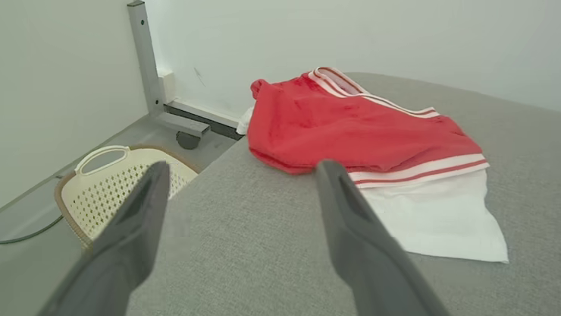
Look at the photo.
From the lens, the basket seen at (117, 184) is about 77.5 cm away.
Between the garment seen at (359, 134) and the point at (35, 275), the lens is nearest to the garment seen at (359, 134).
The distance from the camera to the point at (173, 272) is 30.4 cm.
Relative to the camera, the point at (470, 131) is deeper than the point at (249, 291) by 14.7 cm.
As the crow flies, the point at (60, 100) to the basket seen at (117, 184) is 22.4 cm.
